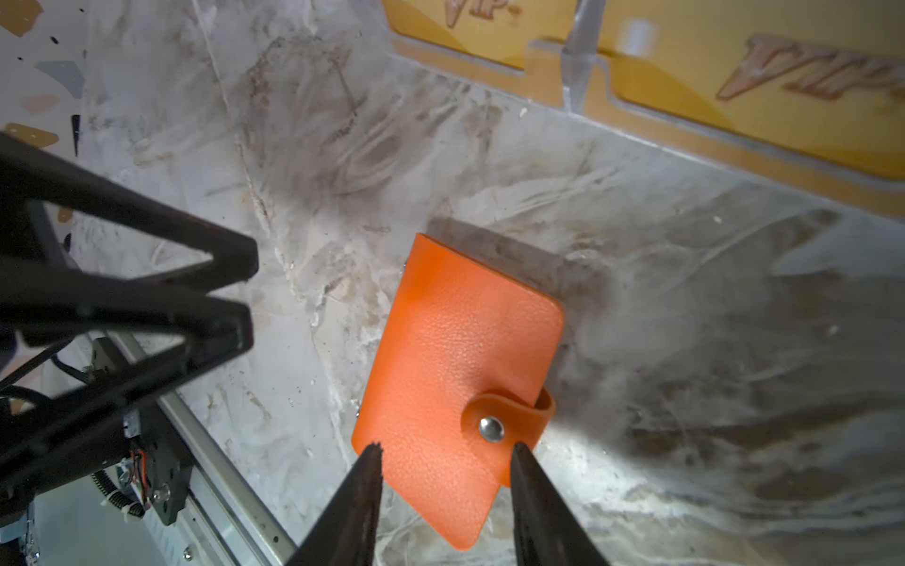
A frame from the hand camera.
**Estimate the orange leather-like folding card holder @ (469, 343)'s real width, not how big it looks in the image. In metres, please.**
0.076

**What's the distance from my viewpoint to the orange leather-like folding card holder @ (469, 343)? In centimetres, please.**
12.0

